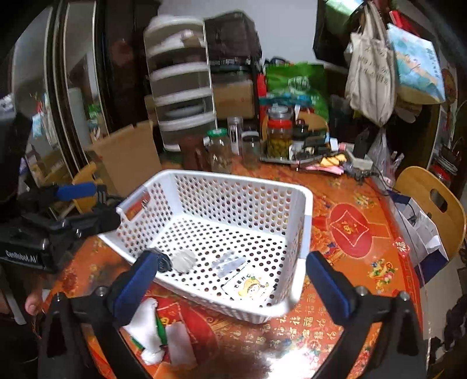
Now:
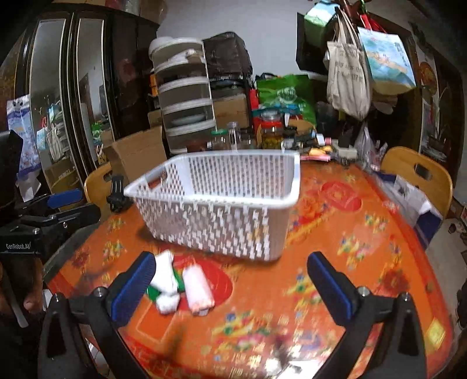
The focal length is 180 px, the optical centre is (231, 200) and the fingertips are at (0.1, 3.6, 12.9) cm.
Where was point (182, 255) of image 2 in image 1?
[167, 299]
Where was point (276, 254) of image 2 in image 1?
[266, 317]
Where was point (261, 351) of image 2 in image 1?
out of view
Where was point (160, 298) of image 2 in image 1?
[144, 353]
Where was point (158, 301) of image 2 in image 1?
[143, 356]
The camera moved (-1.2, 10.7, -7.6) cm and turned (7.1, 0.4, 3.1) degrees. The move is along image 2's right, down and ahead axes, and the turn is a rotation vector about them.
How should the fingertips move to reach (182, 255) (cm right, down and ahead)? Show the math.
Same point in image 1: (167, 299)
Lens distortion: too large to triangulate
Depth by eye ≈ 31.9 cm
Right of the camera ≈ -9.3 cm
Down from the camera ≈ 10.4 cm
Offset = (right, down, depth) - fingertips = (-9.3, 10.4, 31.9) - (0.1, 3.6, 12.9) = (-9.4, 6.8, 19.0) cm
Would closing now pinch that exact spot? no
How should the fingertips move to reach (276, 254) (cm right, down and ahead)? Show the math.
Same point in image 1: (266, 317)
Lens distortion: too large to triangulate
Depth by eye ≈ 26.2 cm
Right of the camera ≈ 7.0 cm
Down from the camera ≈ 8.3 cm
Offset = (right, down, depth) - fingertips = (7.0, 8.3, 26.2) - (0.1, 3.6, 12.9) = (6.9, 4.7, 13.3) cm
Would closing now pinch that exact spot? no
